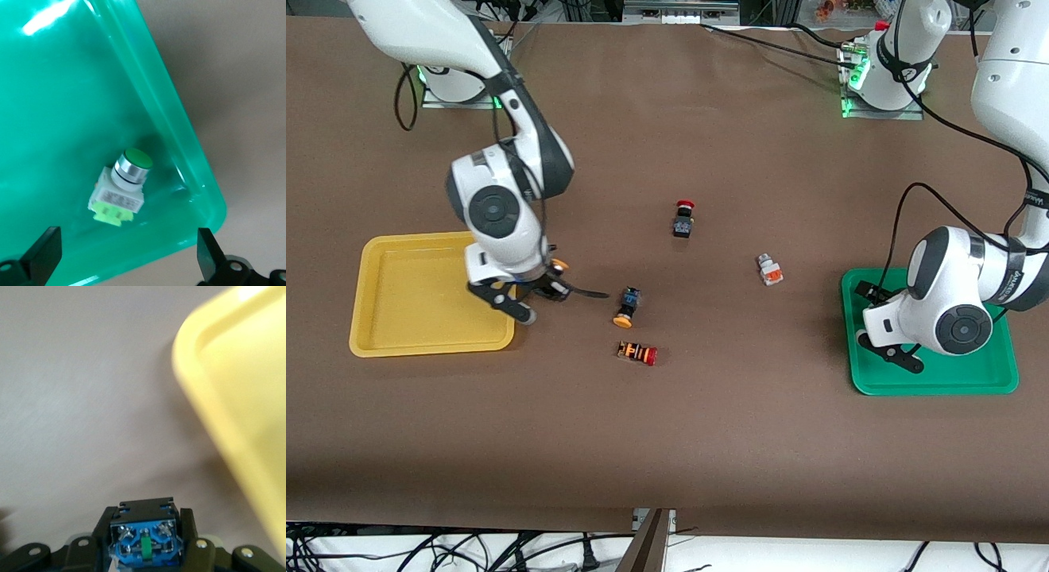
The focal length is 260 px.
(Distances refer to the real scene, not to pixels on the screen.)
Euclidean pixel (106, 532)–pixel (264, 303): 0.21 m
foreground pick, pixel (36, 441) vs pixel (190, 370): pixel (190, 370)
camera-to-pixel (205, 447) distance: 0.23 m
